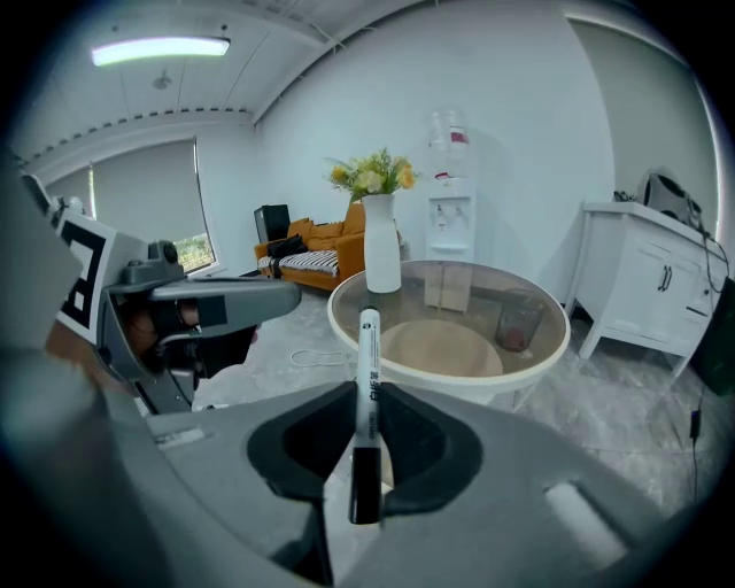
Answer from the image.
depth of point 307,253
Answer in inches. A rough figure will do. 66 in
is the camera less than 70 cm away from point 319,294 no
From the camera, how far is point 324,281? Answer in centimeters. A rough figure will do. 129 cm
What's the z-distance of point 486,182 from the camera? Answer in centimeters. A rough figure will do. 94 cm
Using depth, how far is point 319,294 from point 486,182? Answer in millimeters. 1676 mm
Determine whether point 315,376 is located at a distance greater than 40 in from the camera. no
